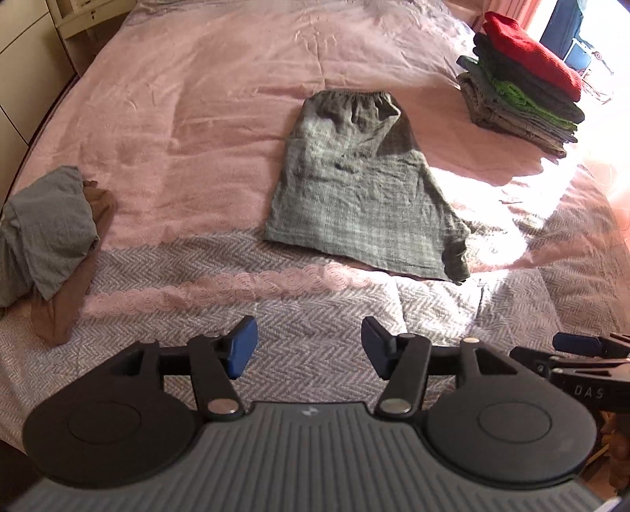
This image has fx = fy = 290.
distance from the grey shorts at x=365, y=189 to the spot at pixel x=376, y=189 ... 1.6 cm.
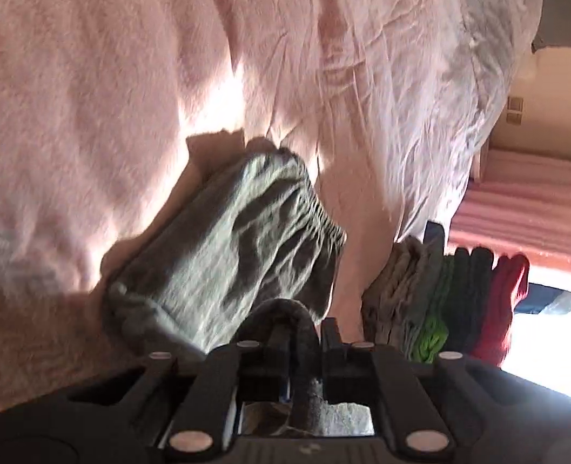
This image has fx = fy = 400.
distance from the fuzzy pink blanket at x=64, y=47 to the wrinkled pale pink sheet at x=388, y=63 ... 44.3 cm.
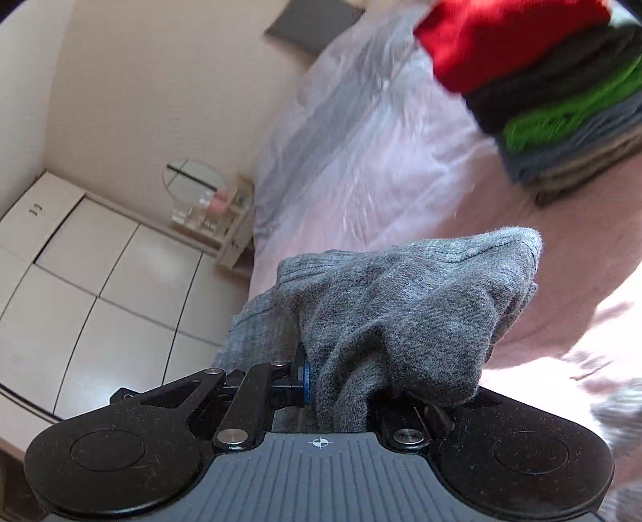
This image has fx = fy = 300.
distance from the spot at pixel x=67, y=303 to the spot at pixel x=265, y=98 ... 181.1 cm.
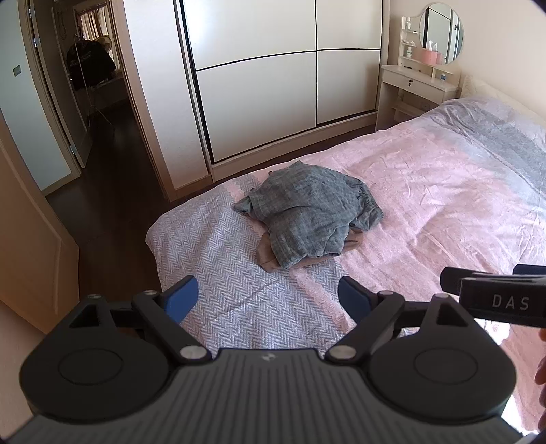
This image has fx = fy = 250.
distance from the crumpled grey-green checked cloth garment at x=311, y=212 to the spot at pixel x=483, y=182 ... 74.7 cm.
